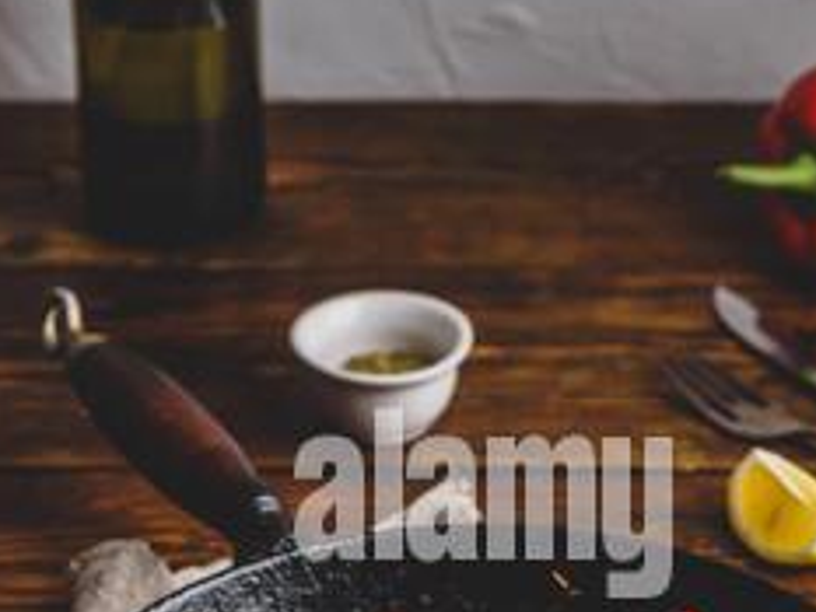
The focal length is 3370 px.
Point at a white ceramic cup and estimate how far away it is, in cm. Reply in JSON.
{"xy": [383, 333], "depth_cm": 127.6}
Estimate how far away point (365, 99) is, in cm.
154.7
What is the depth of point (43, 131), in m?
1.50
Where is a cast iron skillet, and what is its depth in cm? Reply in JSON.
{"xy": [488, 606], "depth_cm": 106.9}
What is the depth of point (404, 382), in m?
1.22
